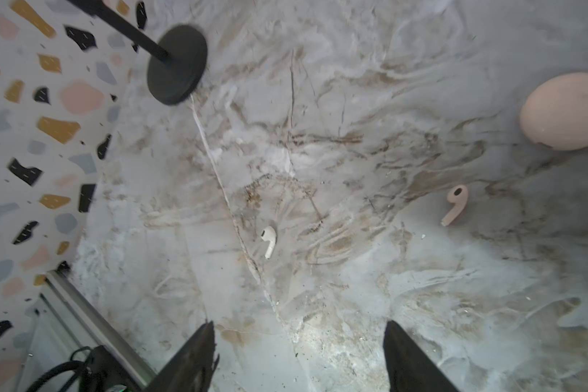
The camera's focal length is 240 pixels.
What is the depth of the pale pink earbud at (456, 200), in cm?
18.8
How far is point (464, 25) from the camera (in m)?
0.21
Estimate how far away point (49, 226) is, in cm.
45.1
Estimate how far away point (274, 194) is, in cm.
27.4
